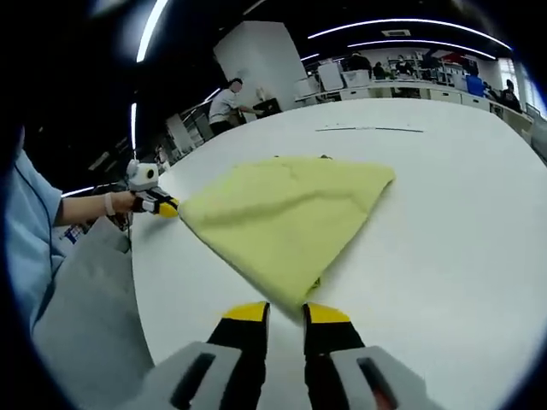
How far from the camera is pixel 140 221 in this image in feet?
1.54

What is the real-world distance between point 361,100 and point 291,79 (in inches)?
86.01

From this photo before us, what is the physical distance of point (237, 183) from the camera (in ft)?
1.09

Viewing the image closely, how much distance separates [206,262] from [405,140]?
1.262 ft

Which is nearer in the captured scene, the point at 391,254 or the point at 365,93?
the point at 391,254

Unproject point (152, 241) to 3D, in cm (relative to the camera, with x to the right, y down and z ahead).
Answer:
(-27.5, 4.8, 31.0)

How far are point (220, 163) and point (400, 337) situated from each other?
0.61 metres

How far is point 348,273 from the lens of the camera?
12.9 centimetres

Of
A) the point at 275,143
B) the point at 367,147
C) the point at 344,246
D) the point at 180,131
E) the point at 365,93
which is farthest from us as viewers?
the point at 180,131

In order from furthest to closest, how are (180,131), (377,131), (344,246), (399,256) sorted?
(180,131), (377,131), (344,246), (399,256)

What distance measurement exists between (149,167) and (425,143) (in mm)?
605

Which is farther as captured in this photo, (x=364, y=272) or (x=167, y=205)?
(x=167, y=205)

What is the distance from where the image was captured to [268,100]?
84.91 inches

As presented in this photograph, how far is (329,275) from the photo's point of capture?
0.13 metres

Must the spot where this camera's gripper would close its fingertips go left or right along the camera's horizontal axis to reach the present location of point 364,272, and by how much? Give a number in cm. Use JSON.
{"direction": "right", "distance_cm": 5.2}

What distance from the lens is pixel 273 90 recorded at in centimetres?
211.2

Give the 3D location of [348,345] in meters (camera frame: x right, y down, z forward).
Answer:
(0.029, 0.056, 0.061)

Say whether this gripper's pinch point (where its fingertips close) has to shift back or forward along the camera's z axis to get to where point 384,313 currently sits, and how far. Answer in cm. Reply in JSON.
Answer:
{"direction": "back", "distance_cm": 3.4}

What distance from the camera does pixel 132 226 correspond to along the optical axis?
0.48 meters

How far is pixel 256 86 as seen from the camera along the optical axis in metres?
2.19

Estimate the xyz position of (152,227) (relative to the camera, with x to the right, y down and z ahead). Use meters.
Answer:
(-0.328, 0.023, 0.371)

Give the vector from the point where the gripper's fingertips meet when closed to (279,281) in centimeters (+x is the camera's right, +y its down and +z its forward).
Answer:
(-1.3, -0.4, 1.4)

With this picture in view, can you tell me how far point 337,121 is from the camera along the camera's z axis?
477 mm

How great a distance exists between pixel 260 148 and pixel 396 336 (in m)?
0.53

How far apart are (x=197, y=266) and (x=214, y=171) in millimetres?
376

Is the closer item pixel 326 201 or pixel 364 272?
pixel 364 272

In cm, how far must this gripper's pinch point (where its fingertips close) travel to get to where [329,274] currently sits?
2.9
